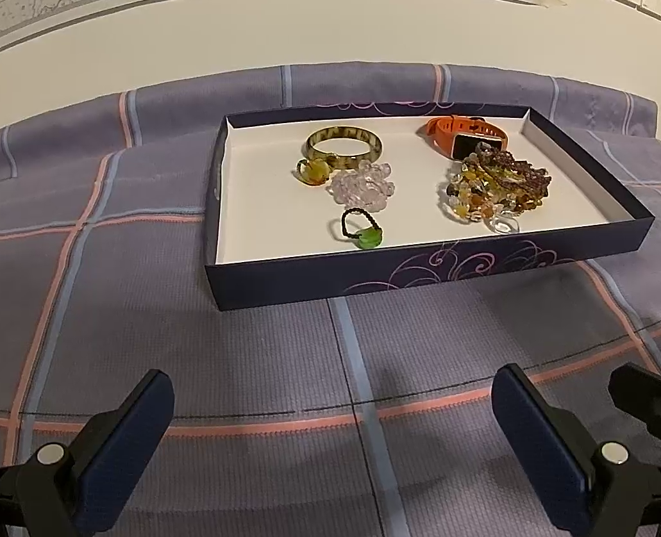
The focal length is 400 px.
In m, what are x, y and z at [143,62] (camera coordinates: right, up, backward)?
(-0.197, 0.215, -0.337)

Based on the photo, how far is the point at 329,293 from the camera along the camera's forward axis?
20.1cm

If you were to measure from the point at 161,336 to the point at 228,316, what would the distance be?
36 millimetres

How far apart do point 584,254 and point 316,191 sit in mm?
189

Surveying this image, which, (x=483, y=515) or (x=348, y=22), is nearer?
(x=483, y=515)

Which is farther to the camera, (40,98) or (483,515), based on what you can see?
(40,98)

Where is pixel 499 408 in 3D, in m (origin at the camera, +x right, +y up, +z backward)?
(0.050, -0.042, -0.103)

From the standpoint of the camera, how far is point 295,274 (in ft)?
0.61

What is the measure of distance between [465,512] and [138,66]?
452 millimetres

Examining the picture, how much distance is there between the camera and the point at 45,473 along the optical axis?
0.06 meters

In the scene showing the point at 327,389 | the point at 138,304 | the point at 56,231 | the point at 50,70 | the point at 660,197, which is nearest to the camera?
the point at 327,389

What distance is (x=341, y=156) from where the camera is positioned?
11.21 inches

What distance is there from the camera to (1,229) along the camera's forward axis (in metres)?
0.24

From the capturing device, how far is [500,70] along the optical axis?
398 millimetres

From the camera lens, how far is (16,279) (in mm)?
205

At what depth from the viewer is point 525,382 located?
93 mm

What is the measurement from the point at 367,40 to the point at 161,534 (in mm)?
440

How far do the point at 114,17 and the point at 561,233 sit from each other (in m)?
0.44

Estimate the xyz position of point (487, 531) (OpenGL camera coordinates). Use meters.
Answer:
(0.060, -0.101, -0.117)

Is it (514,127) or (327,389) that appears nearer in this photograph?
(327,389)

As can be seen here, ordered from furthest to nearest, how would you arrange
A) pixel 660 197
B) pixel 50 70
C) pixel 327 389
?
pixel 50 70 > pixel 660 197 > pixel 327 389

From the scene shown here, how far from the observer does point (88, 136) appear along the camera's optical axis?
34.7 cm

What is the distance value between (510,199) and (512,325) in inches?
3.99
